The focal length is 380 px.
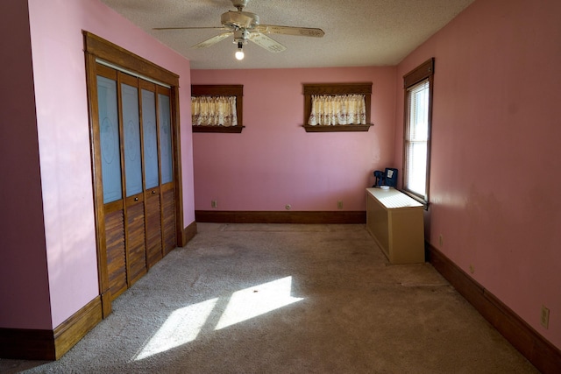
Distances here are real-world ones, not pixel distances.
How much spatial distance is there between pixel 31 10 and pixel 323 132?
4215 millimetres

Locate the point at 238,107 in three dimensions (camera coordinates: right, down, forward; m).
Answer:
(-0.65, -1.24, 5.82)

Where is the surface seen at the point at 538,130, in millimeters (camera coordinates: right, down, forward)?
(1509, -328, 2191)

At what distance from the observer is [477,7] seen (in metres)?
2.96

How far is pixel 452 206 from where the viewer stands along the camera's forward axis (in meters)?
3.44

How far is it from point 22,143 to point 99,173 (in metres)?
0.69

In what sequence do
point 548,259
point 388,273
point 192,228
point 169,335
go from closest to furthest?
point 548,259
point 169,335
point 388,273
point 192,228

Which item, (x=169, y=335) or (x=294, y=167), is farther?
(x=294, y=167)

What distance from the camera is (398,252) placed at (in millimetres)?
4012

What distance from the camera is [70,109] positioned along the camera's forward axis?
2500mm

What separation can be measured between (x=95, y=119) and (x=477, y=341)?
10.2ft

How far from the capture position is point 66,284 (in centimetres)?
244

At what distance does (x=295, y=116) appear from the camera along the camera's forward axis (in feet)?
19.0

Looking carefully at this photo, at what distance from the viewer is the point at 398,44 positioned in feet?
14.1

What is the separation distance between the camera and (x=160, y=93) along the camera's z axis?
4.18 metres

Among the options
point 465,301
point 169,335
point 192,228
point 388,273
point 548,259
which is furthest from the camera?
point 192,228

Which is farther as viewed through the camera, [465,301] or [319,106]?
[319,106]

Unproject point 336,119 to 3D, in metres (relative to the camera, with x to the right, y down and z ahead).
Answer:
(0.85, -1.03, 5.73)

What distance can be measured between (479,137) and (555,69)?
92 cm

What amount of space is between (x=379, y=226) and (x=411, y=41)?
2.15m

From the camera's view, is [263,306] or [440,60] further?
[440,60]

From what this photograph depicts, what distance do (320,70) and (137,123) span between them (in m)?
3.11

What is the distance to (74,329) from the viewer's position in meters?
2.50
